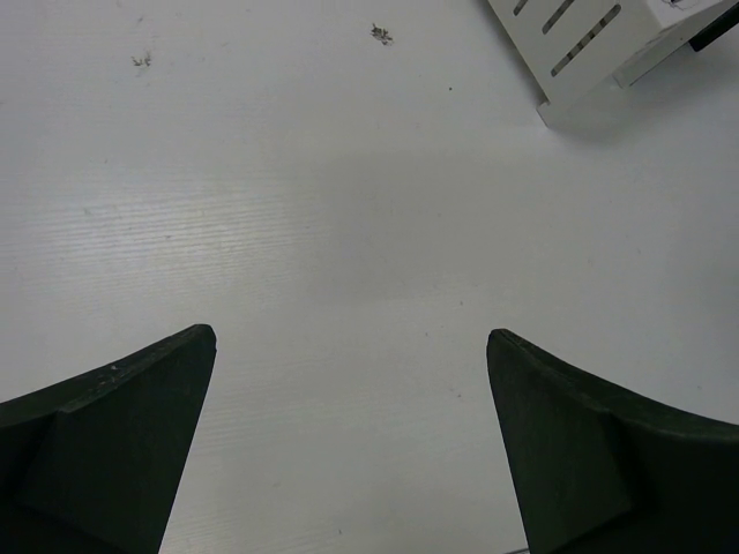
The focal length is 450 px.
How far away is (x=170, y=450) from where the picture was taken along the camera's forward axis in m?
0.117

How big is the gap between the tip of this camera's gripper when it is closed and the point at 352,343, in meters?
0.196

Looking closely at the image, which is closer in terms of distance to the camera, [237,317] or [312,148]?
[237,317]

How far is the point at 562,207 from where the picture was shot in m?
0.401

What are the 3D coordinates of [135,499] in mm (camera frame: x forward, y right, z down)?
(100, -52, 48)

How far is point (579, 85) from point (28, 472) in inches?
16.38

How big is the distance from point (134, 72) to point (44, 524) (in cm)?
36.4

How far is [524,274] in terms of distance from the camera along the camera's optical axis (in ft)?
1.252

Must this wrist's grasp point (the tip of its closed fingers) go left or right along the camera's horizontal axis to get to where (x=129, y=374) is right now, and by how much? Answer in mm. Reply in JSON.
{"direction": "left", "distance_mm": 47}

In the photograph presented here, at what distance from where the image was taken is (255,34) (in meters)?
0.371

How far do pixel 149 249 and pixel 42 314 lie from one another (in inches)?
3.22

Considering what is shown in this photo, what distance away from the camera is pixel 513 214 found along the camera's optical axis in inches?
15.31

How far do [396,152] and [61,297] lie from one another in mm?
273

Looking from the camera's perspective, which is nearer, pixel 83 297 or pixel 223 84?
pixel 83 297

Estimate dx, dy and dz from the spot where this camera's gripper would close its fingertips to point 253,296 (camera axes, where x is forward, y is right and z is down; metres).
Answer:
(0.185, -0.077, -0.008)

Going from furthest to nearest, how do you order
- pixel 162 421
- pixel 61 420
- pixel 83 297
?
pixel 83 297, pixel 162 421, pixel 61 420

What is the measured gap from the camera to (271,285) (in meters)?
0.338

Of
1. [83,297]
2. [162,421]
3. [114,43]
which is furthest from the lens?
[114,43]

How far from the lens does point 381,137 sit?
377 mm

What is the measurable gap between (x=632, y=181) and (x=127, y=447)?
46.2 cm

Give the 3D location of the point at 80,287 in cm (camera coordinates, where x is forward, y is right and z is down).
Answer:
(31.3, -19.9, 0.3)

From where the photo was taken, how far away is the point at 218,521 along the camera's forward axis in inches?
12.00

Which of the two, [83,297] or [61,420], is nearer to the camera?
[61,420]

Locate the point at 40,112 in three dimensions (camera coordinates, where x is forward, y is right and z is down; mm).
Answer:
(328, -238, -126)

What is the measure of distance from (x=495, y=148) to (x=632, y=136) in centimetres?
14.7

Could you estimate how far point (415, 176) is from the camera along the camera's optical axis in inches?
14.84

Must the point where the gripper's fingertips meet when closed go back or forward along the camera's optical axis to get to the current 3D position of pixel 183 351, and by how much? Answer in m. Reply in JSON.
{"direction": "back", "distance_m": 0.024}
